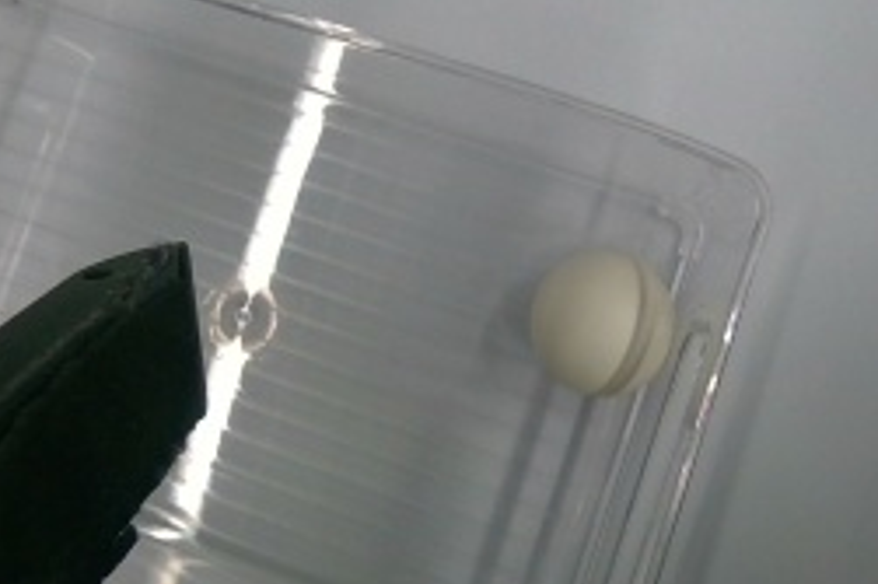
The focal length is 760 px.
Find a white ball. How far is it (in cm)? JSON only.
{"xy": [603, 309], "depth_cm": 19.8}
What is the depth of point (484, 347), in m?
0.24
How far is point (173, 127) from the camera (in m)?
0.25
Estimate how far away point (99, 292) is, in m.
0.08
